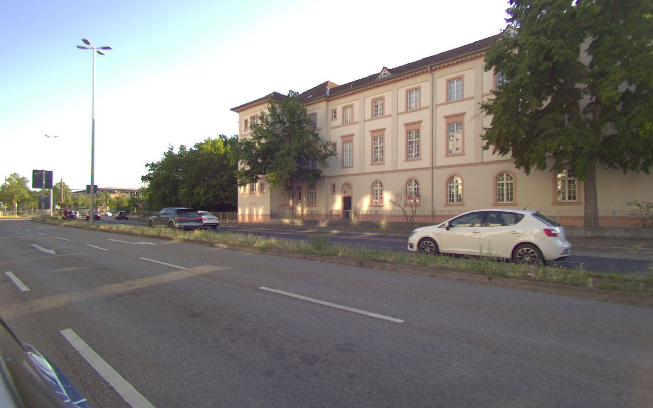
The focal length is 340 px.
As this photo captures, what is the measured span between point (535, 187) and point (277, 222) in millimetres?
21967

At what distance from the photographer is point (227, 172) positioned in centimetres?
4491

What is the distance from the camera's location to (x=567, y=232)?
7491mm

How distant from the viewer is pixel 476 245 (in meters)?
8.69

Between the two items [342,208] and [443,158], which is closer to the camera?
[443,158]

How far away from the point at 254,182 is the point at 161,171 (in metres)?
23.8

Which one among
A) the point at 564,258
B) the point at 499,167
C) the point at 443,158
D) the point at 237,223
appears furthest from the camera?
the point at 237,223

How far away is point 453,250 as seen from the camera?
9.09 m

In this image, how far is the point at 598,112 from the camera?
18.0m

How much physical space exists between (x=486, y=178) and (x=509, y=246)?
18159 millimetres

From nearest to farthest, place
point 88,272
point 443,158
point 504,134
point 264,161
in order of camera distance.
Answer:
point 88,272 → point 504,134 → point 443,158 → point 264,161

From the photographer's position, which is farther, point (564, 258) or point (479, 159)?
point (479, 159)

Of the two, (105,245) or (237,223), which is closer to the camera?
(105,245)

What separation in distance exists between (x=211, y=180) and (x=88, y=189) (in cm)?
2019

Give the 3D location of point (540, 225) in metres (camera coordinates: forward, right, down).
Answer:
(7.95, 5.12, 0.53)

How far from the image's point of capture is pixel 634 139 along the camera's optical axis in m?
15.3

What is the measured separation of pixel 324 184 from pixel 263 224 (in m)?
7.56

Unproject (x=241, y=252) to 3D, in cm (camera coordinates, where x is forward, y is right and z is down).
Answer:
(1177, -276, 166)

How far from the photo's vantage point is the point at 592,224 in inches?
300

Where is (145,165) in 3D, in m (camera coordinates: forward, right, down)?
(55.34, -28.73, -5.94)

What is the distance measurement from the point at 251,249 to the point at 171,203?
4489 cm

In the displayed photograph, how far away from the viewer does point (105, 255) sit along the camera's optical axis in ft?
36.6

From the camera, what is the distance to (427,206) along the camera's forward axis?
90.5ft
